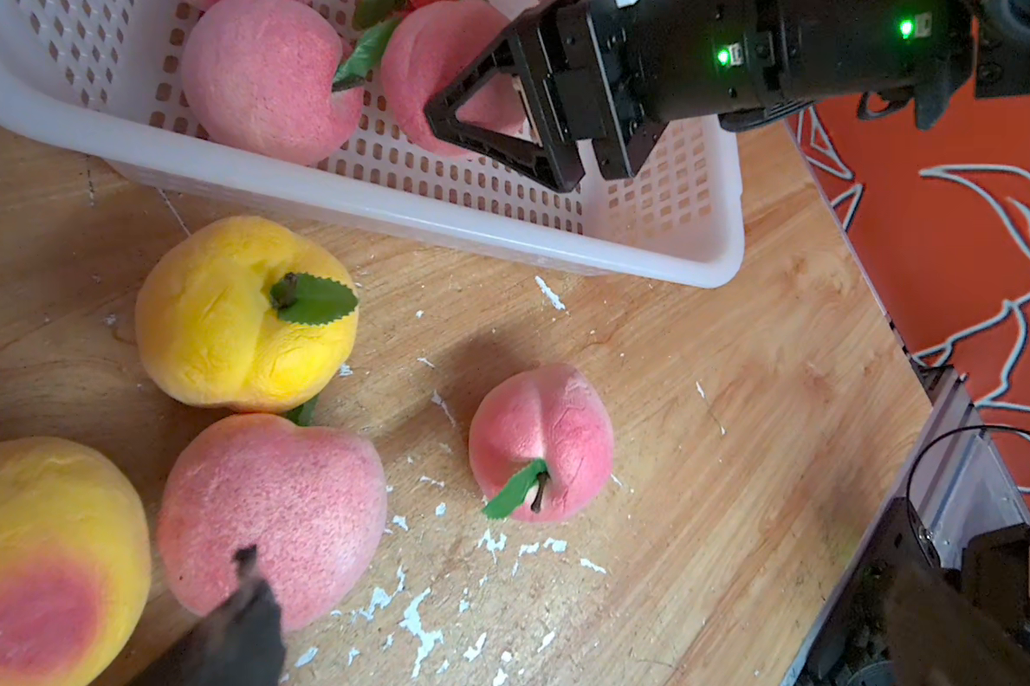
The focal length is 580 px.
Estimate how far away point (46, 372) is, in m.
0.23
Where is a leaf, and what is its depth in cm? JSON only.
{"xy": [526, 480], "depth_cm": 27.4}
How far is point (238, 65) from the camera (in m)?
0.25
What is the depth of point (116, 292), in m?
0.26
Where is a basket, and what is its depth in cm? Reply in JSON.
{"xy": [52, 18], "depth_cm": 21.4}
